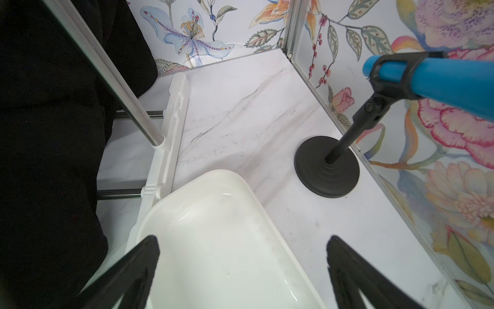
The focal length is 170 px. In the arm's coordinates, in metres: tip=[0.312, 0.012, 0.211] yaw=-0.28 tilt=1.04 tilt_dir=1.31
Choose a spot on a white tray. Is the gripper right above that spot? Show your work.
White tray: pixel (229, 264)
Spot straight below the gripper: (247, 260)
Offset right in the picture ~ -0.027 m
Offset up in the picture ~ -0.006 m
Picture right, in the arm's axes = (cos(yaw), sin(yaw)) = (cos(-0.28), sin(-0.28)) = (0.961, -0.276)
Picture up, in the arm's axes = (-sin(yaw), cos(yaw)) = (0.276, 0.961)
Move = offset right * picture right + offset up * picture up = -0.027 * (0.961, -0.276) + (-0.006) * (0.276, 0.961) = (-0.028, 0.002) m
Goal = tip + move = (0.312, 0.012) + (-0.028, 0.002) = (0.284, 0.014) m
Distance to move = sqrt((-0.028)**2 + 0.002**2) = 0.028 m
Lined up (within 0.02 m)? 0.028 >= 0.02, so no
